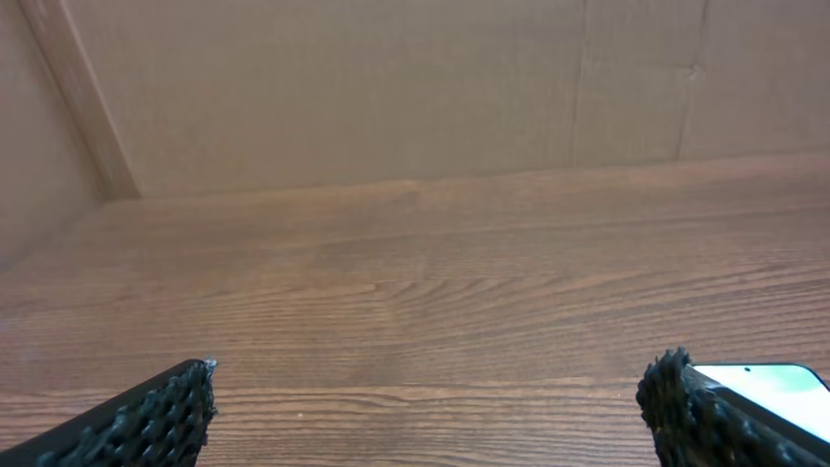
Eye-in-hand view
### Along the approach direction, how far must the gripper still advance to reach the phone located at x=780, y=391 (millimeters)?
Around 119 millimeters forward.

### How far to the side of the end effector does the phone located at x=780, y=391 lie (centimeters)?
Estimate: 22.6 centimeters to the right.

